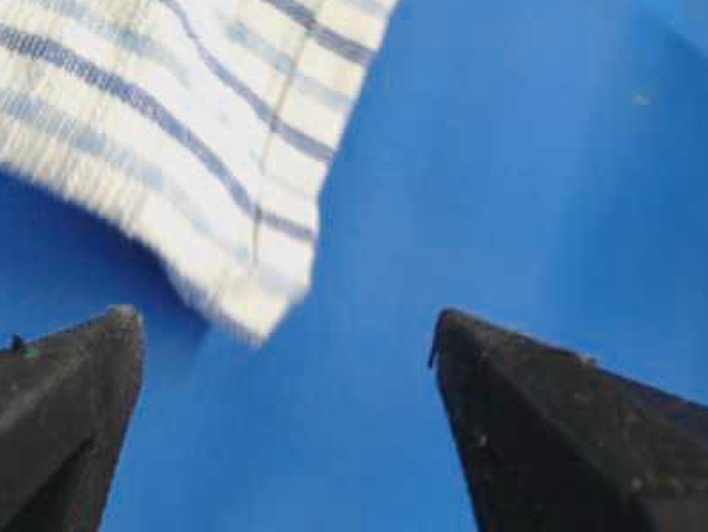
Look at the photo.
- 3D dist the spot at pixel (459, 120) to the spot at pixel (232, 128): 3 inches
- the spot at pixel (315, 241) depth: 11 inches
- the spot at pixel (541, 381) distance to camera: 5 inches
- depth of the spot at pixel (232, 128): 10 inches
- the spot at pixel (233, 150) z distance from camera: 10 inches
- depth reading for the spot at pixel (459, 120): 12 inches
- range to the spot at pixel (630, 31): 13 inches
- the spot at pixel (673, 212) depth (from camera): 14 inches
